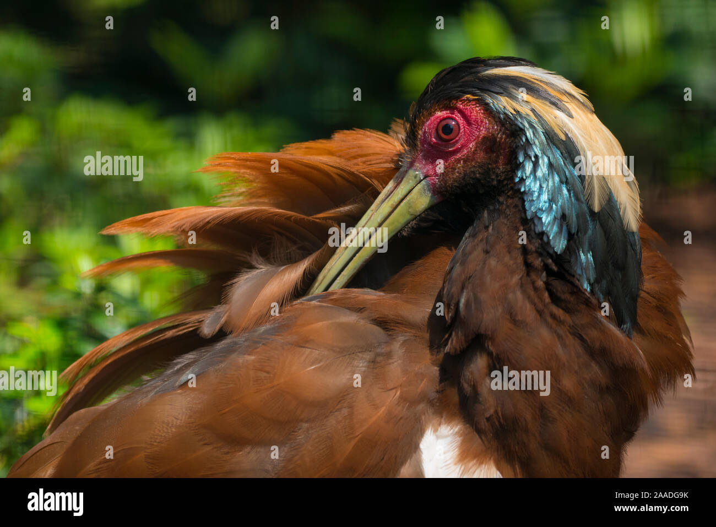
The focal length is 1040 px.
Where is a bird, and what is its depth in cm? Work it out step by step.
Position in the image: (394, 307)
Opposite edges: (14, 467), (655, 237)
Size in pixels = sqrt((655 - 14)**2 + (467 - 237)**2) = 681 px
Actual size ~ 29.0 cm
Depth = focal length * actual size / size in pixels = 1040 * 29.0 / 681 = 44.3 cm
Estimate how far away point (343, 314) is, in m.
0.45
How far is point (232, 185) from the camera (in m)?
0.51
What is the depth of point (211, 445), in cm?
42.7
